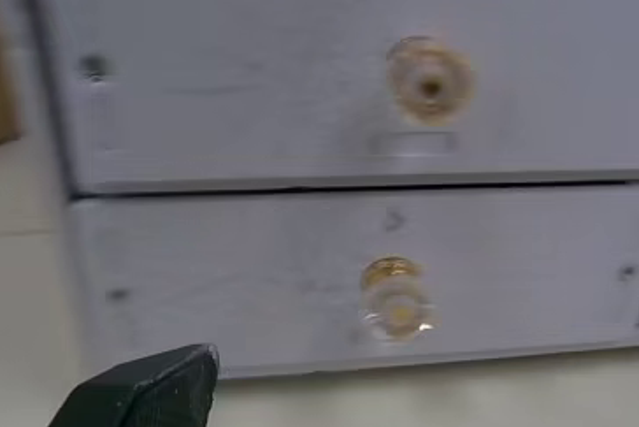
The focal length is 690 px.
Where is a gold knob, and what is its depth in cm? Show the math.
Pixel: (430, 76)
Endpoints: (430, 39), (430, 123)
Apparent size = 123 - 39 = 84 px
Actual size ≈ 1.8 cm
Depth = focal length · actual size / apparent size = 690 · 1.8 / 84 = 14.8 cm
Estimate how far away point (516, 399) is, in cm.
18.9
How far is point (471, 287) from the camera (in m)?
0.18
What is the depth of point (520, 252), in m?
0.18
